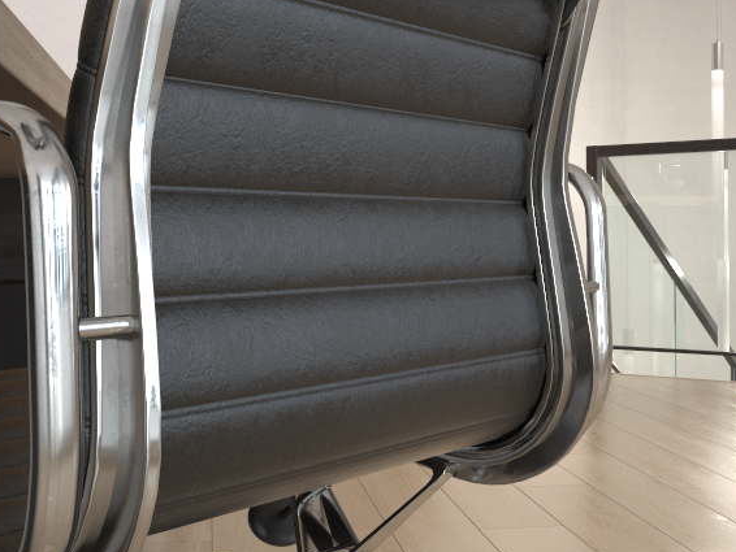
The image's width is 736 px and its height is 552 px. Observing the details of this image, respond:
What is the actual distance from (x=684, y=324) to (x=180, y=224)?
4.50m

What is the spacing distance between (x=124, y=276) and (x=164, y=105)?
0.34ft

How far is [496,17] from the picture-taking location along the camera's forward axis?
83cm

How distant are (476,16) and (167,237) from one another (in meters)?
0.32

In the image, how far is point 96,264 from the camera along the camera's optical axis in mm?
554

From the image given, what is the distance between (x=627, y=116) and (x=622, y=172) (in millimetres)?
2712

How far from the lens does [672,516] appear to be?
97.6 inches

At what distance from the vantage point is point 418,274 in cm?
80

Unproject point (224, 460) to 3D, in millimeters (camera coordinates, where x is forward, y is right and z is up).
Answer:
(645, -80, -102)

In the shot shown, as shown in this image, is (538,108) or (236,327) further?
(538,108)

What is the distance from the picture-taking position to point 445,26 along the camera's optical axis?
788 mm

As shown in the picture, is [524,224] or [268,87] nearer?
[268,87]

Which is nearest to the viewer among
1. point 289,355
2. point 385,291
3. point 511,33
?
point 289,355

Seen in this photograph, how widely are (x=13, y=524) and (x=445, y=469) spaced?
42 cm

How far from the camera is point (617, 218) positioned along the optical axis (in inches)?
199

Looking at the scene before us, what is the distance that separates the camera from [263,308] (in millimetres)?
668

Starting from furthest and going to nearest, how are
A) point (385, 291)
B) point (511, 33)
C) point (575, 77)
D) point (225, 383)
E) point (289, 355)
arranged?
point (575, 77) > point (511, 33) > point (385, 291) > point (289, 355) > point (225, 383)

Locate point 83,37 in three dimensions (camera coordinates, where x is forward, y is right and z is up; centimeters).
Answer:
(56, -14, 12)

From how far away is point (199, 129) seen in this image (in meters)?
0.63

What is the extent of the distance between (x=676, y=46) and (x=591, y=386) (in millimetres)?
7156

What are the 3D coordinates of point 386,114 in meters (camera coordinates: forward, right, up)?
(0.77, 0.01, 0.11)

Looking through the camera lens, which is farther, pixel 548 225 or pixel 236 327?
pixel 548 225

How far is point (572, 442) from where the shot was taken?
3.08 feet
